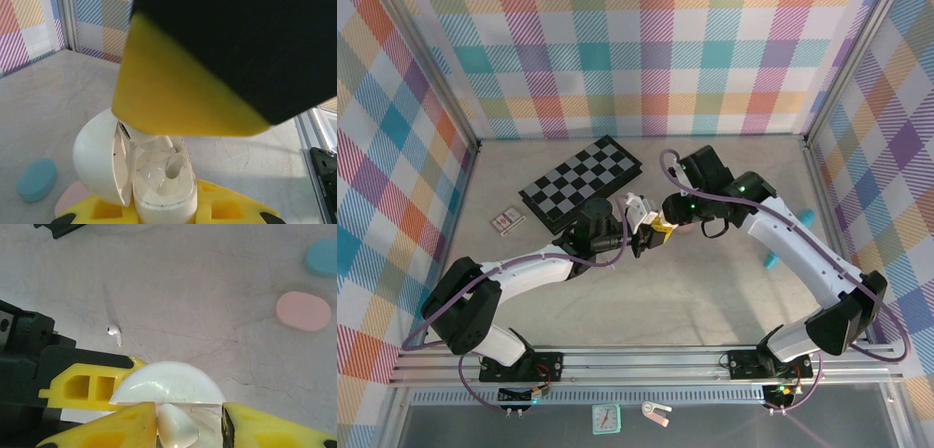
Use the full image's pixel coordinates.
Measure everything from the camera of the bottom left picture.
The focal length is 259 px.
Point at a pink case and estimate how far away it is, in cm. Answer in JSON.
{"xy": [303, 310], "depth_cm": 29.3}
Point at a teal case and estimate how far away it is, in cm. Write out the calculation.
Pixel: (334, 257)
Opposite edges: (334, 238), (334, 276)
Span in the image = 276 - 238 = 38 px
True span ~ 4.3 cm
Depth = focal length * true span / span in the image = 259 * 4.3 / 38 = 29.3 cm
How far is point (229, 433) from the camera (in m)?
0.076
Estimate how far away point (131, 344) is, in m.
0.362
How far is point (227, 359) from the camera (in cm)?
32.9
